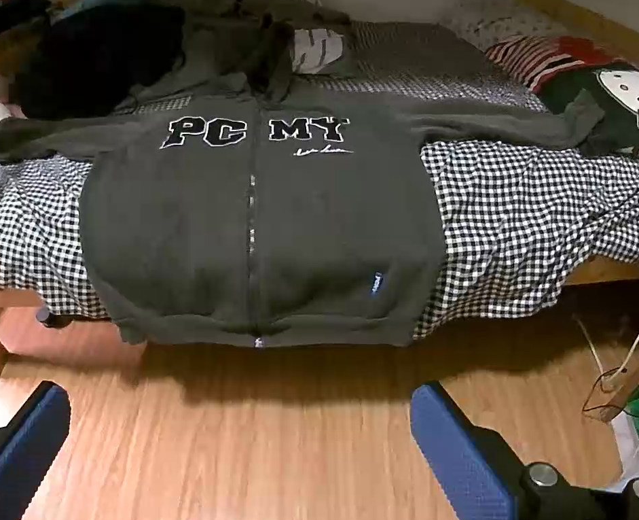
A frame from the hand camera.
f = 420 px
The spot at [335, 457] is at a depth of 32.0 inches.
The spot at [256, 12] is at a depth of 43.0 inches.
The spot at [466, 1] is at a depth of 53.2 inches.
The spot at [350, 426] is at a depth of 34.1 inches.
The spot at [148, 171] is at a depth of 25.1 inches.
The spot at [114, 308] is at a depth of 24.4 inches.
